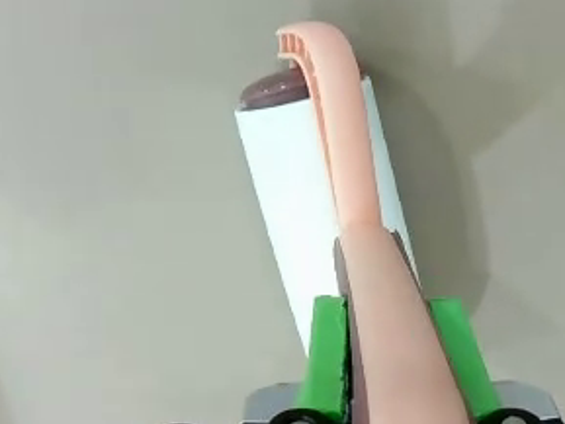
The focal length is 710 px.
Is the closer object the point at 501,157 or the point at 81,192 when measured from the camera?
the point at 501,157

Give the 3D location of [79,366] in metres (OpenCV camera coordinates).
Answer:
(-0.106, 0.080, 0.352)

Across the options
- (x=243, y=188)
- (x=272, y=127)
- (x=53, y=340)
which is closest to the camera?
(x=272, y=127)

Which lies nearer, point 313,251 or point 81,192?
point 313,251

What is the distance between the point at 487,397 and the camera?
114 mm

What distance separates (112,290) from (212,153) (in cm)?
9.2

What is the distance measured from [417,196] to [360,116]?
7.8cm

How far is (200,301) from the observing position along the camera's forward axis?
303 mm

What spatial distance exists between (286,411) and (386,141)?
5.83 inches

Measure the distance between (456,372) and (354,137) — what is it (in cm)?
7.3

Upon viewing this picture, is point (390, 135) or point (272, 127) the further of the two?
point (390, 135)

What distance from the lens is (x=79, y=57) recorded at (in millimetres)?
283

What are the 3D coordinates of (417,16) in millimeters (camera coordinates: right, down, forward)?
(43, -64, 223)

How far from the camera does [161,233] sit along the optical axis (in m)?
0.298

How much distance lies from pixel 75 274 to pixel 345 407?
23.7 cm

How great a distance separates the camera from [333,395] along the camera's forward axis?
117 millimetres

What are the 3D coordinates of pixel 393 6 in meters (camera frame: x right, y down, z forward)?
(0.036, -0.068, 0.225)

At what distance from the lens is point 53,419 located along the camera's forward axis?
379 mm

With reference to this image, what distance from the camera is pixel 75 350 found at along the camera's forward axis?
1.144ft

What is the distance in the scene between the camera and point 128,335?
328 mm

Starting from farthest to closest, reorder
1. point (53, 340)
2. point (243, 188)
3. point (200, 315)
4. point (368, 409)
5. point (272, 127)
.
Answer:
point (53, 340) > point (200, 315) > point (243, 188) > point (272, 127) > point (368, 409)

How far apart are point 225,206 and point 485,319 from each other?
0.109 m

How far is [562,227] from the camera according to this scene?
0.754 feet
